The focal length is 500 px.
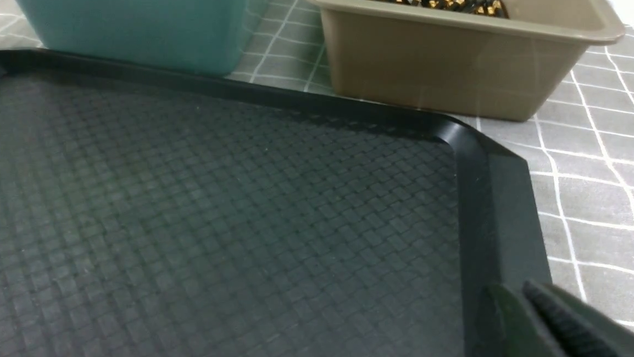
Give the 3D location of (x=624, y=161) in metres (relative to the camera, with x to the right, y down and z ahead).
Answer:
(0.234, -0.013, 0.373)

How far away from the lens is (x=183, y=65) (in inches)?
16.51

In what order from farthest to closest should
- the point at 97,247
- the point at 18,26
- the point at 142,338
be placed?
the point at 18,26
the point at 97,247
the point at 142,338

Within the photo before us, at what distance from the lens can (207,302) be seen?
0.834 feet

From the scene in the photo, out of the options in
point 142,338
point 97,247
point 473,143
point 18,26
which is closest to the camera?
point 142,338

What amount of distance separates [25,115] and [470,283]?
12.66 inches

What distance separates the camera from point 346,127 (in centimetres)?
37.9

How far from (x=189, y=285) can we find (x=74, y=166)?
126 mm

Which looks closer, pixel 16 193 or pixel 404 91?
pixel 16 193

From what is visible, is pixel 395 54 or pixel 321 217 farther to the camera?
pixel 395 54

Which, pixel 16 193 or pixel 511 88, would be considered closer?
pixel 16 193

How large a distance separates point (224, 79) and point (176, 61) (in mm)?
51

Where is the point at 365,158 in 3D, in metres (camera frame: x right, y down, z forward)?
(0.034, -0.014, 0.351)

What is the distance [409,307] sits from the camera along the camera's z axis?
25.8cm

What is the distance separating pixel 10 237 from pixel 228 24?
0.208m

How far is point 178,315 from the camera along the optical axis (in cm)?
24.8

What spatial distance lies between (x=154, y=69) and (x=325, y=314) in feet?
0.843

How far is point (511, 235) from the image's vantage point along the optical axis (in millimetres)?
264

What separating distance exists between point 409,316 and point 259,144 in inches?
6.51

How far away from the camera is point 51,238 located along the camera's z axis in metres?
0.280

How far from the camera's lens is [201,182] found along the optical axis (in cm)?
32.1

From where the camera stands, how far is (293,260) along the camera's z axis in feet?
0.911

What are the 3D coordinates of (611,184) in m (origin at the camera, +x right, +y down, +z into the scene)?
(0.210, 0.004, 0.351)
